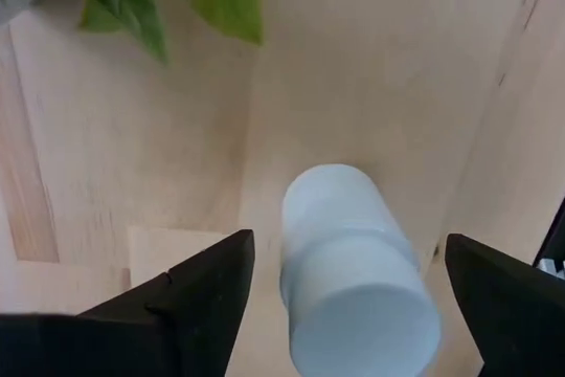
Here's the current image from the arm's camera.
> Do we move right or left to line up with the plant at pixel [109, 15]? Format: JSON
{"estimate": "left"}
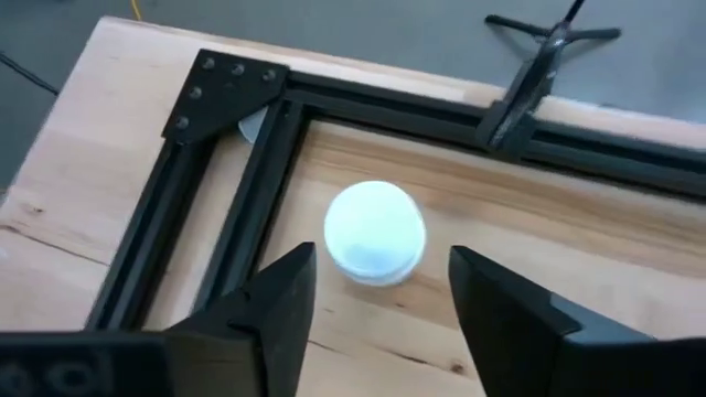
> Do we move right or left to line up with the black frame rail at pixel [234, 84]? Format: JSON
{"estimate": "left"}
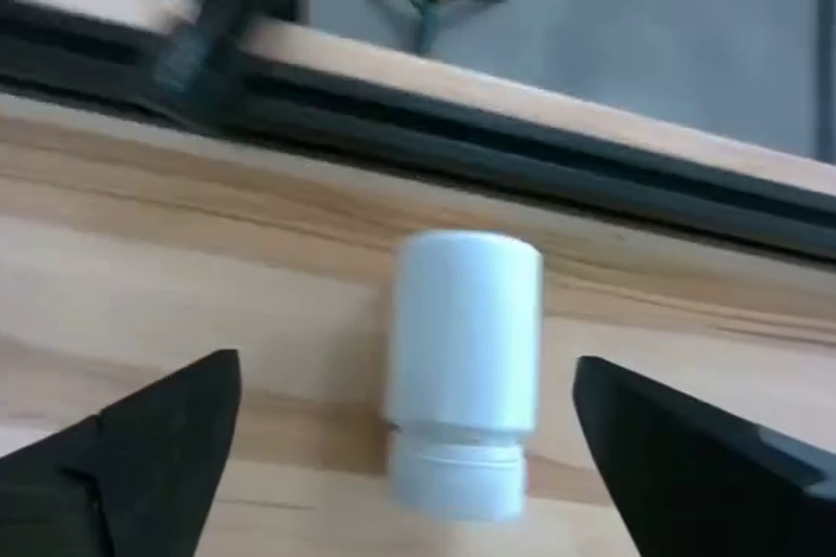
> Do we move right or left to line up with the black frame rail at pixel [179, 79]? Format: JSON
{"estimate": "left"}
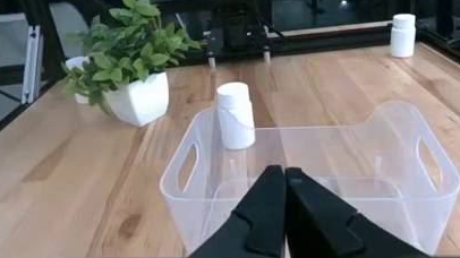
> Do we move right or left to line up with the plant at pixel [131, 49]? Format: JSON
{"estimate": "left"}
